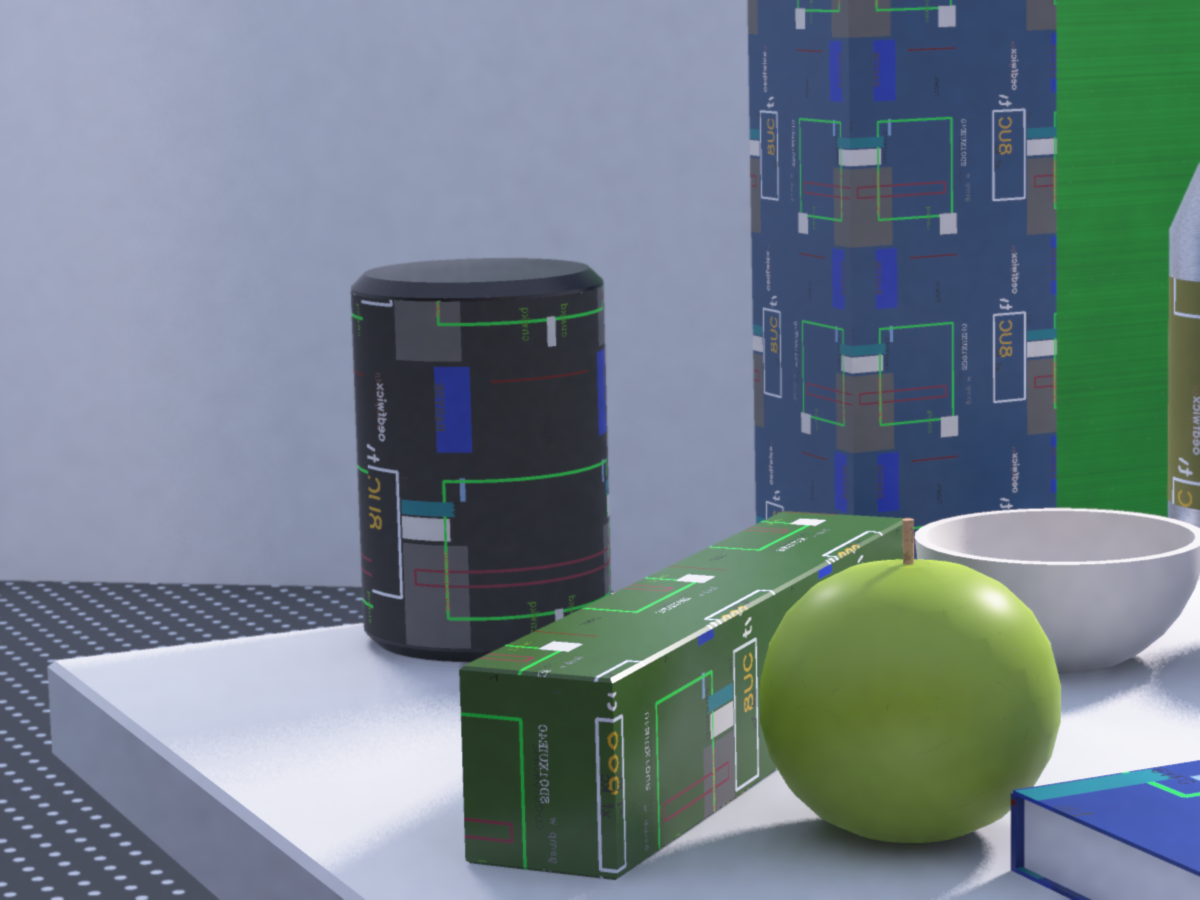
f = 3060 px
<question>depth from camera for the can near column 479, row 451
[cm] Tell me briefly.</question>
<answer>Depth: 86.6 centimetres.</answer>
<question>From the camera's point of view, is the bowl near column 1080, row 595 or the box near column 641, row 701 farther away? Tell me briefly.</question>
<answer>That's the bowl.</answer>
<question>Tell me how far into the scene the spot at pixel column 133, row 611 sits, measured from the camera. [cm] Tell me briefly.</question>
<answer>Approximately 422.5 centimetres.</answer>
